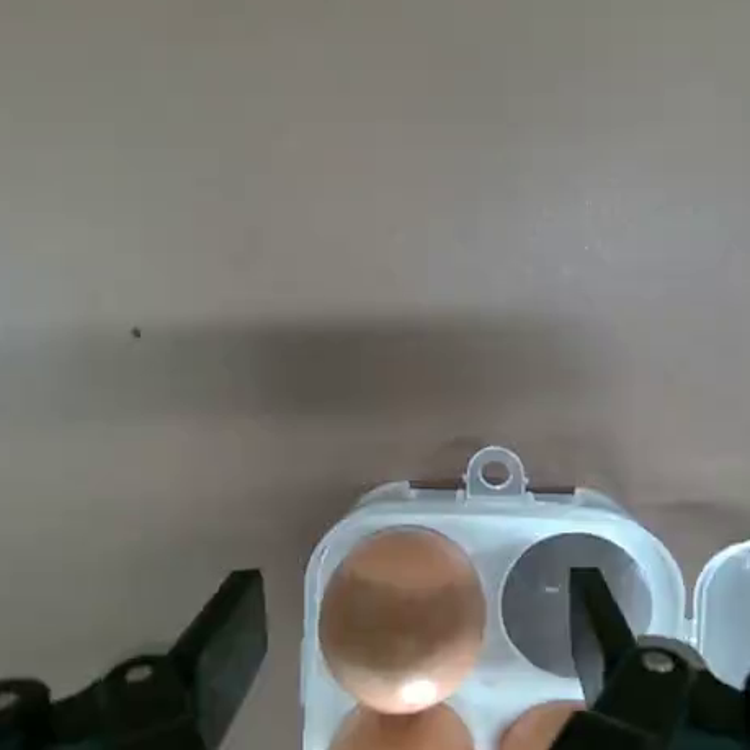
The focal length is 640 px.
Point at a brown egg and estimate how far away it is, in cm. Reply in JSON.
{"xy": [407, 597], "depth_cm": 15.6}
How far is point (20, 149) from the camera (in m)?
0.198
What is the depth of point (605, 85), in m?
0.192
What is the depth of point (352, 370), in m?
0.200
